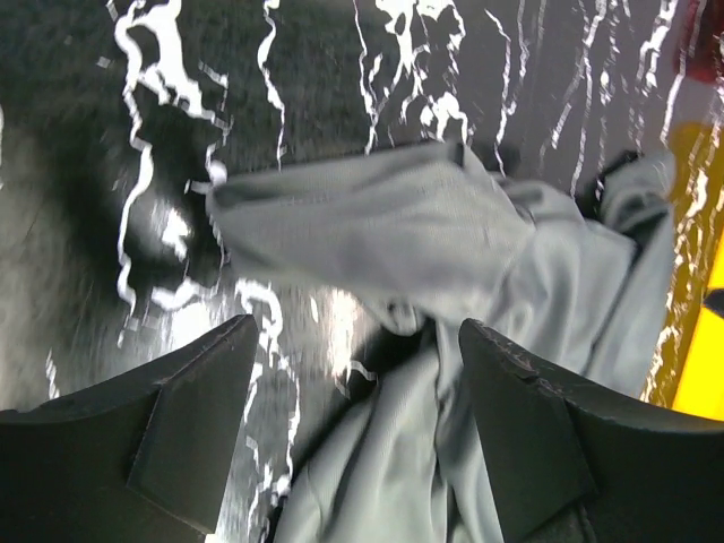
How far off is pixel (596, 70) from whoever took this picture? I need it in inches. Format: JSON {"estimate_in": 10.7}
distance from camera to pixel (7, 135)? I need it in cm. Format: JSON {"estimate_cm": 13.2}
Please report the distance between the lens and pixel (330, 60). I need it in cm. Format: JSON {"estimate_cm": 18.0}
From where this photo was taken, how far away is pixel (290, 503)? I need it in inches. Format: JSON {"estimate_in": 8.9}
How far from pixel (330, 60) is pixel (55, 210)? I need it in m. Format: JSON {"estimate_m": 0.116}
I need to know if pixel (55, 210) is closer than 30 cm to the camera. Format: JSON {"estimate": true}
